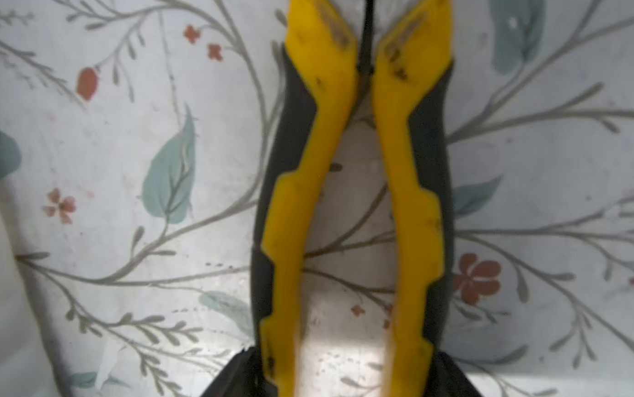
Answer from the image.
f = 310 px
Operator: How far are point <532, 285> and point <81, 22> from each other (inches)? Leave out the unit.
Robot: 5.4
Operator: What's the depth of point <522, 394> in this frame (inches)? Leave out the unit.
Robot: 3.7
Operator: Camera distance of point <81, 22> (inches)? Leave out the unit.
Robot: 3.3
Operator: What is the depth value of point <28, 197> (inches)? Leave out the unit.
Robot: 4.0
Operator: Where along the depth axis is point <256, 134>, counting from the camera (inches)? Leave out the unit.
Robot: 3.3
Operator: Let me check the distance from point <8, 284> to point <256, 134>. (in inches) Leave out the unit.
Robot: 3.4
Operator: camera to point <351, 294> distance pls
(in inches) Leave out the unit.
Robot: 3.7
